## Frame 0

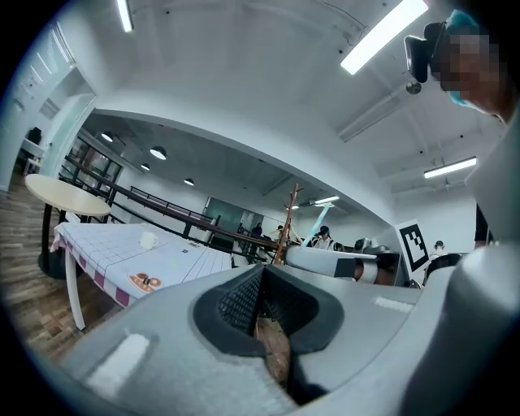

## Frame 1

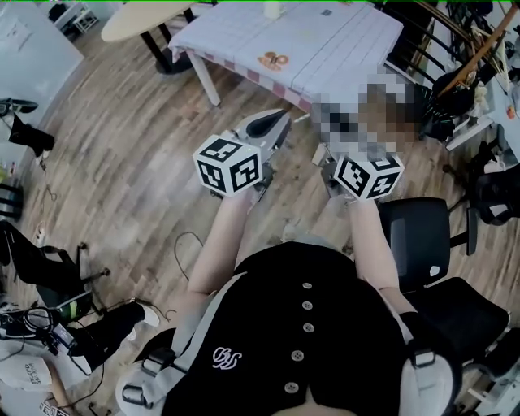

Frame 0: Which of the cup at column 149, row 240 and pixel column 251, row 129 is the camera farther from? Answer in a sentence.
Of the cup at column 149, row 240 and pixel column 251, row 129, the one sitting further away is pixel column 251, row 129.

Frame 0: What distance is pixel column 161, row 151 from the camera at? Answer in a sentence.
Pixel column 161, row 151 sits 258 centimetres from the camera.

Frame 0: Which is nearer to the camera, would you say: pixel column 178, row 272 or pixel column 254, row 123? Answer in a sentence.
Of pixel column 178, row 272 and pixel column 254, row 123, the one in front from the camera's view is pixel column 178, row 272.

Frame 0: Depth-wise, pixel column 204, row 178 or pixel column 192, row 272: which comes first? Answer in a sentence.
For pixel column 204, row 178 versus pixel column 192, row 272, closer to the camera is pixel column 192, row 272.

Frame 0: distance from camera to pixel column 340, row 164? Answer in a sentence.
The distance between the lens and pixel column 340, row 164 is 206 centimetres.

